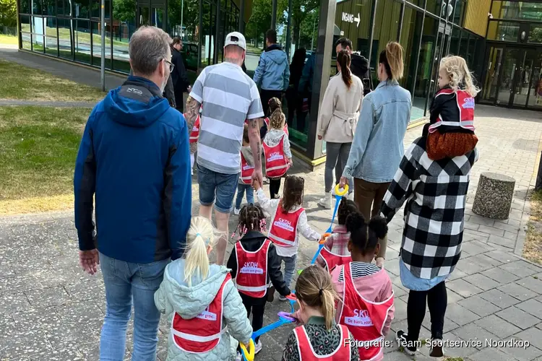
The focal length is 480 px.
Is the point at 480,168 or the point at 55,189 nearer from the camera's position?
the point at 55,189

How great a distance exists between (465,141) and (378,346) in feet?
4.47

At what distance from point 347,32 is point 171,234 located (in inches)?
286

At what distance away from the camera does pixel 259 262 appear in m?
3.08

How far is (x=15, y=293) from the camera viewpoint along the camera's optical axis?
3656mm

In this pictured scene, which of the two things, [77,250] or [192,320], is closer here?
[192,320]

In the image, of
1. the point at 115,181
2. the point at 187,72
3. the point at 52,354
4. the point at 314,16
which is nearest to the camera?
the point at 115,181

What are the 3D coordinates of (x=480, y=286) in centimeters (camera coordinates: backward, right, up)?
(-453, 199, -101)

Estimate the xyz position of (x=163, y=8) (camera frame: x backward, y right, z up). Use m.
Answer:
(-15.66, -3.52, 5.66)

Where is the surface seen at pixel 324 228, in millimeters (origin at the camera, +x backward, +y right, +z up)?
(-5602, 632, -564)

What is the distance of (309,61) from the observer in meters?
8.30

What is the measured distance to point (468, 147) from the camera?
302 cm

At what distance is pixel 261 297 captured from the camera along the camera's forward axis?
314 cm

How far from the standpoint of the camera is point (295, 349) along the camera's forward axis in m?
2.15

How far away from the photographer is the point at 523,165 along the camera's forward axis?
10.4 metres

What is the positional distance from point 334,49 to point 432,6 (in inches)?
291

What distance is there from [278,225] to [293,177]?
402 mm

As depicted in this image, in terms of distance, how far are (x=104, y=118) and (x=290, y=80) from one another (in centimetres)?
683

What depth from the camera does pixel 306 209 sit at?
6164 mm

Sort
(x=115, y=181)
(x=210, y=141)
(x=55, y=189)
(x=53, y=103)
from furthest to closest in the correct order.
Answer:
(x=53, y=103)
(x=55, y=189)
(x=210, y=141)
(x=115, y=181)

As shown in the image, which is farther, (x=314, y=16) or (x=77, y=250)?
(x=314, y=16)

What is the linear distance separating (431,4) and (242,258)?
13004 mm

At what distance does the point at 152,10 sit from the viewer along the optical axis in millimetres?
16359
